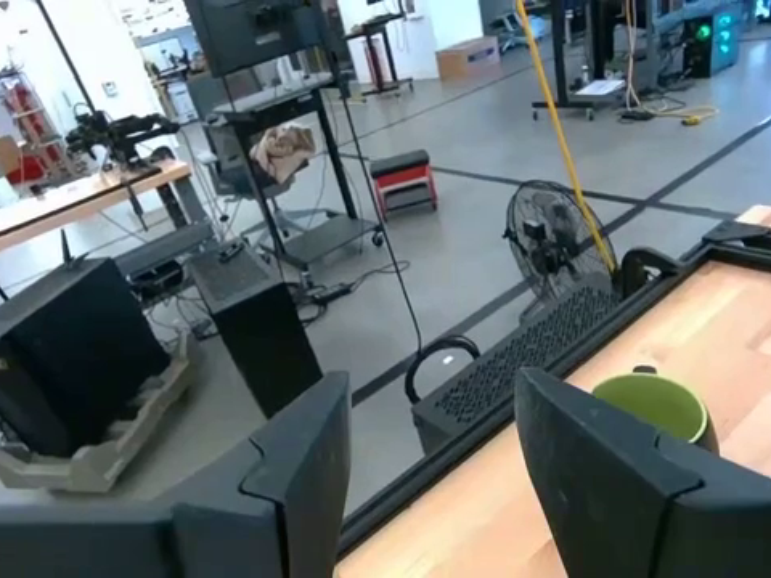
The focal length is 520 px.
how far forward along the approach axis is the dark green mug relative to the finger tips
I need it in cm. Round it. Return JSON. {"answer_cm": 26}
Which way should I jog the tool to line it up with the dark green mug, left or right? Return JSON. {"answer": "right"}
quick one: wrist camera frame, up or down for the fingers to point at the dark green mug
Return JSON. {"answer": "down"}
